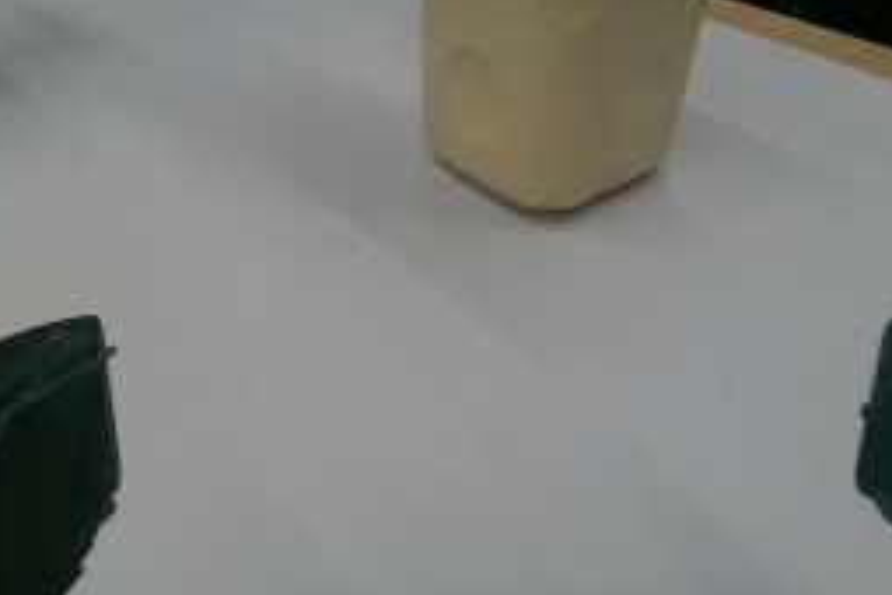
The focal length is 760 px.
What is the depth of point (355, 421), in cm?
20.9
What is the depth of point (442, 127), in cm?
29.5
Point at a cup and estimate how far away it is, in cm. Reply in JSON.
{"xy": [571, 29], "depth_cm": 23.5}
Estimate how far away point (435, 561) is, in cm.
17.6
